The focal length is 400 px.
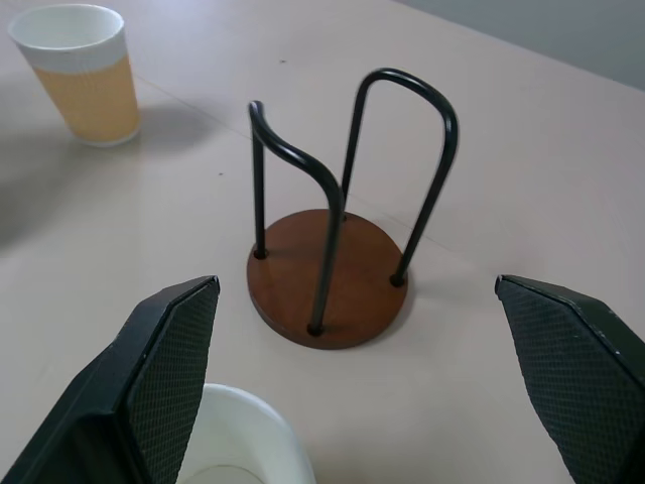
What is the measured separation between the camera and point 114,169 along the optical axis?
0.320m

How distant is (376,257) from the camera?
271mm

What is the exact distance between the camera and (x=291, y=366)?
0.229 m

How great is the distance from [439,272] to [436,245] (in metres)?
0.024

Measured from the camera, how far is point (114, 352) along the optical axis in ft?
0.211

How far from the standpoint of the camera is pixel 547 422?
0.081m

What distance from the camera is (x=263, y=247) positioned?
25.6 cm

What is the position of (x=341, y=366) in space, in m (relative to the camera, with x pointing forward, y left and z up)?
(0.231, -0.014, -0.072)

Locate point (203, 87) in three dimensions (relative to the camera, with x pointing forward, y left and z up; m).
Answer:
(0.402, 0.116, 0.157)

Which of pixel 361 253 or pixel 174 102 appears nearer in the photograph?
pixel 361 253

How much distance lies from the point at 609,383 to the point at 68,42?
379 mm

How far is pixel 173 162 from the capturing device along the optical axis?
0.331 metres

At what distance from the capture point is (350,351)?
9.35 inches

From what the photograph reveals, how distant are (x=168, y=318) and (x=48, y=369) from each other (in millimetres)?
192

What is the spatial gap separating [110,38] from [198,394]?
28.6cm

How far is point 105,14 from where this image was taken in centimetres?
30.5

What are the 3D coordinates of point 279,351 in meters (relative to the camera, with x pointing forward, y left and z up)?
(0.235, 0.022, -0.065)

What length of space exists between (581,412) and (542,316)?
0.064 feet

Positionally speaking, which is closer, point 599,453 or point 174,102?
point 599,453

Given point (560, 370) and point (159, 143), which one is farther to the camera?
point (159, 143)

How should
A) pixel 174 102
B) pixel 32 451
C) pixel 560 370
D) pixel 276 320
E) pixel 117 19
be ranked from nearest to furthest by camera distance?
pixel 32 451
pixel 560 370
pixel 276 320
pixel 117 19
pixel 174 102

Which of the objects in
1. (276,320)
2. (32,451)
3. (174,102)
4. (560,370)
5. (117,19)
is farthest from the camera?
(174,102)

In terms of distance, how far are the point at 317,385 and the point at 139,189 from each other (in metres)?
0.203
